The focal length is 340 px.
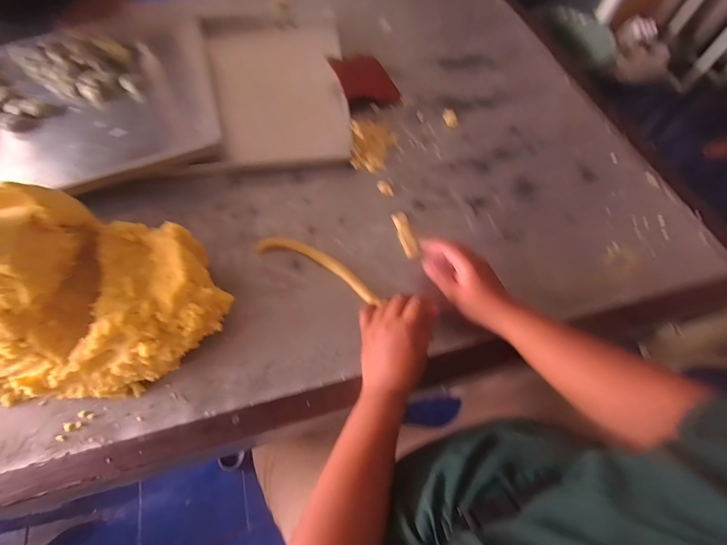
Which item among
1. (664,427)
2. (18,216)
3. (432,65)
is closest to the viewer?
(664,427)

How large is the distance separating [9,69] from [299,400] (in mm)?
965

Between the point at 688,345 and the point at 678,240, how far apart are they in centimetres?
83.5

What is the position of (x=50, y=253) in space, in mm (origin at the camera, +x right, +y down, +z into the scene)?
(-400, -24, 430)

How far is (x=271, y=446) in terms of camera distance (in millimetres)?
570

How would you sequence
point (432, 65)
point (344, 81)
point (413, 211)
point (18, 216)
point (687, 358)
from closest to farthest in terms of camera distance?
1. point (18, 216)
2. point (413, 211)
3. point (344, 81)
4. point (432, 65)
5. point (687, 358)

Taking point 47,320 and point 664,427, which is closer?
point 664,427

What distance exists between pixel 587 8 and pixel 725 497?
263.2 centimetres

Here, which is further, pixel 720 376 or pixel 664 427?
pixel 720 376

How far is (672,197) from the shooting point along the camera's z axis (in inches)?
23.91

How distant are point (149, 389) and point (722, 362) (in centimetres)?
170.4

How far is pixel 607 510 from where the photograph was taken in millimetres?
210

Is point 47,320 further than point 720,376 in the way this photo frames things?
No

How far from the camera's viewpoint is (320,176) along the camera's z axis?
2.088 feet

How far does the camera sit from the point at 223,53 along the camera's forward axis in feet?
2.49

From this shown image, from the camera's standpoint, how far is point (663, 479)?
0.22m

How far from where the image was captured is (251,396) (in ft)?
1.52

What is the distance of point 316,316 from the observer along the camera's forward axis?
0.51m

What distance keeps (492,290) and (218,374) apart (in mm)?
394

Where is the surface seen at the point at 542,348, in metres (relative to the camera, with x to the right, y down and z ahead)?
(0.222, 0.094, 0.418)

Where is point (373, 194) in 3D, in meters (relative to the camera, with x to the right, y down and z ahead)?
(0.018, -0.141, 0.614)

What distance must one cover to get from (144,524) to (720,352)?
186.1cm

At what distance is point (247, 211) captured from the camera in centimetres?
60.0
